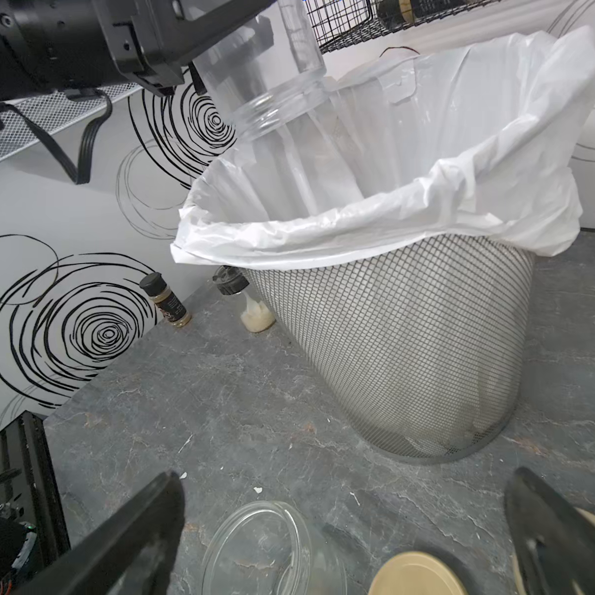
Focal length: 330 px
The displacement from the fingertips to the round tan lid at (412, 573) in the end-effector frame is 5.3 centimeters right, 21.6 centimeters down and 8.4 centimeters forward.
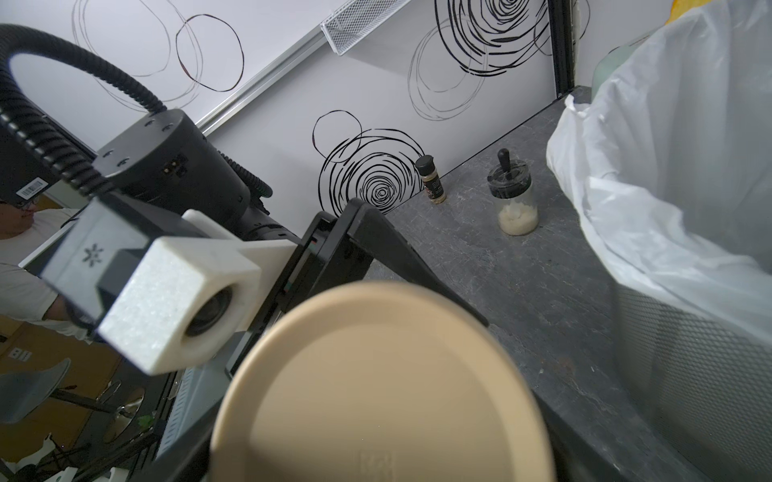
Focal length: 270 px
The displacement from the fingertips to the round tan lid in the end-effector frame is 0.0 centimeters left, 3.1 centimeters up and 2.1 centimeters back.
